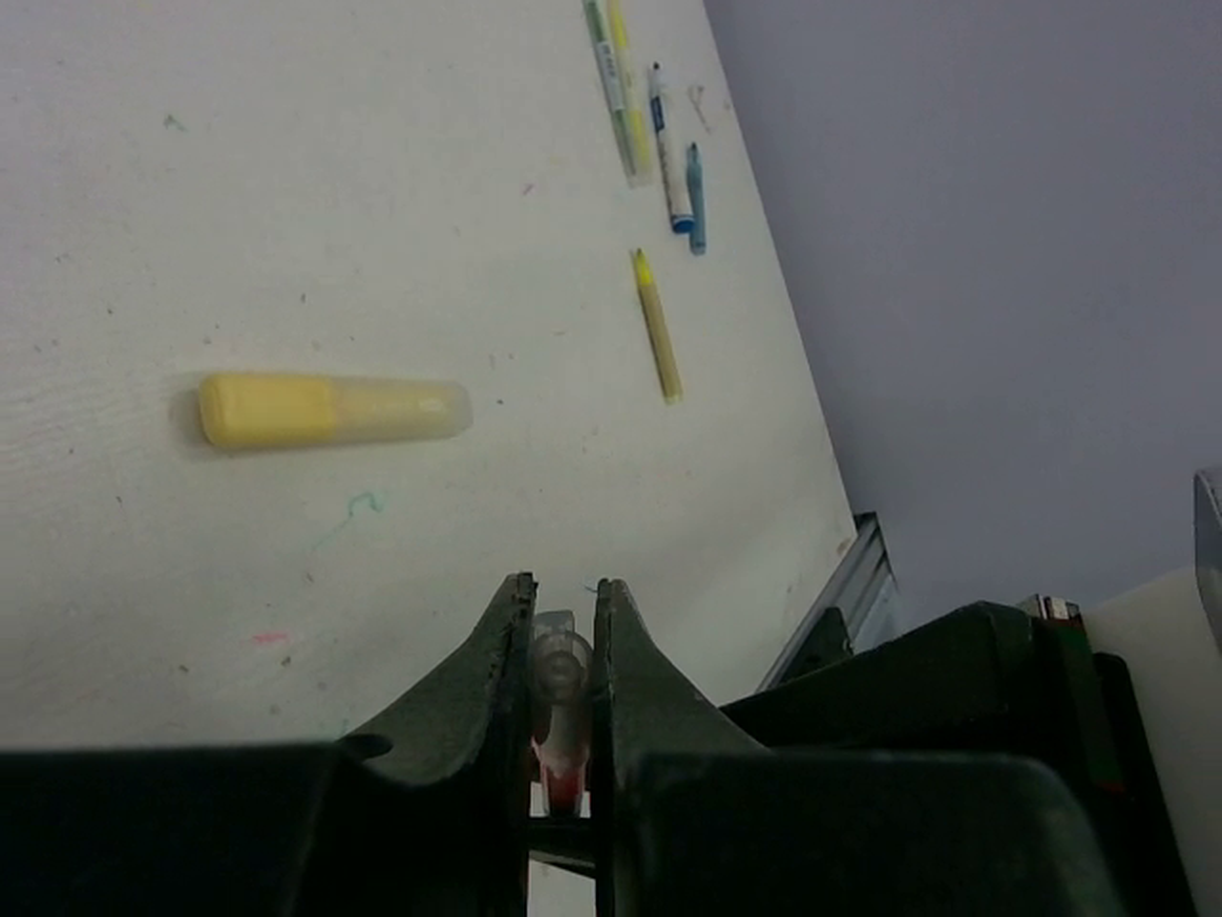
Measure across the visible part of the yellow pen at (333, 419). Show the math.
Actual size ≈ 2.5 cm
Endpoints: (333, 377), (333, 446)
Size in the image = 446 - 377 = 69 px
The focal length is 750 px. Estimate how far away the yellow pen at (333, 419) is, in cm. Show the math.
Distance from the camera = focal length * actual size / size in the image = 750 * 2.5 / 69 = 27.2 cm
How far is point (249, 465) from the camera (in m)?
0.253
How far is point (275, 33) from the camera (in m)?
0.295
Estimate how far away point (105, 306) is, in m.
0.225
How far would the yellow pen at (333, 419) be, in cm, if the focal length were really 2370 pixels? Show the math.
Distance from the camera = focal length * actual size / size in the image = 2370 * 2.5 / 69 = 85.9 cm
